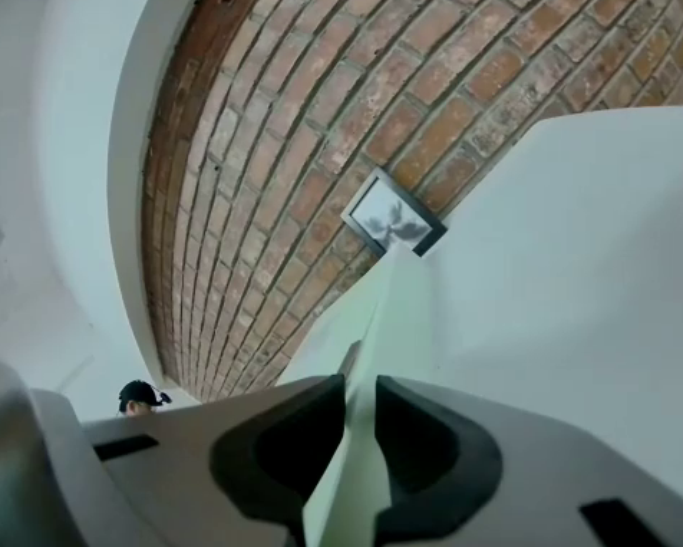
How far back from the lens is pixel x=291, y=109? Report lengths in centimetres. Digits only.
32.9
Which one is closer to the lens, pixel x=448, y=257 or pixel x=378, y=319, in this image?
pixel x=378, y=319
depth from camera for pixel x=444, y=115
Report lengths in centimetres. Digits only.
26.5
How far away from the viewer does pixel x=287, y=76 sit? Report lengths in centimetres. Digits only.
30.0
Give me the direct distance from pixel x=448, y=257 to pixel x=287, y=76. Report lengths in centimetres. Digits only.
40.1
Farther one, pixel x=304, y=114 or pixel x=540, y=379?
pixel x=304, y=114
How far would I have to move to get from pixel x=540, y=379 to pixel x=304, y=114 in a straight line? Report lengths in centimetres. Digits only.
44.6
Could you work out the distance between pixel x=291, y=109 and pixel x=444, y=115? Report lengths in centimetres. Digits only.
25.6
